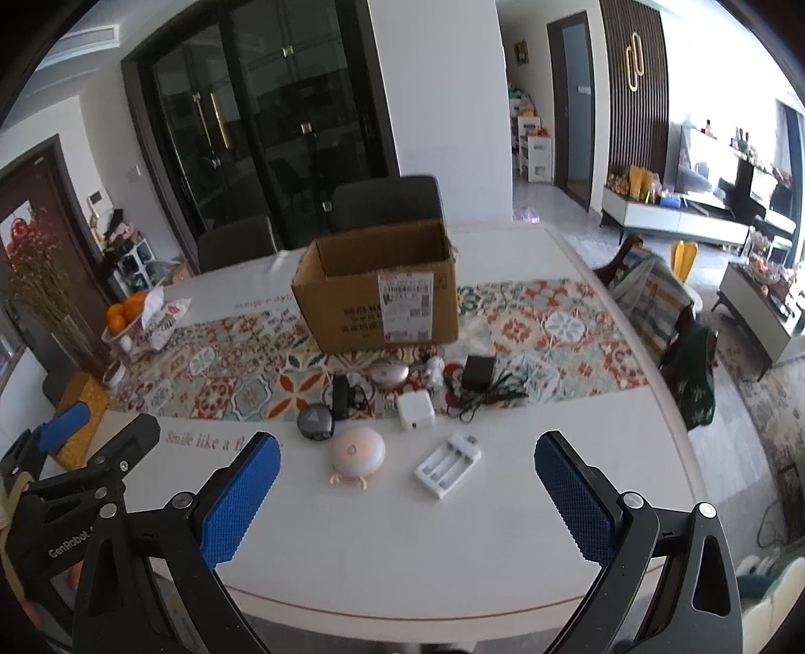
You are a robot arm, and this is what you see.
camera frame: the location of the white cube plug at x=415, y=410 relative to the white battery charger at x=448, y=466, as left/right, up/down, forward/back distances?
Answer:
Left by 3.9 cm, up by 6.3 cm, forward by 3.6 cm.
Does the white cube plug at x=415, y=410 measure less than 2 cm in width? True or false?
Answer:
False.
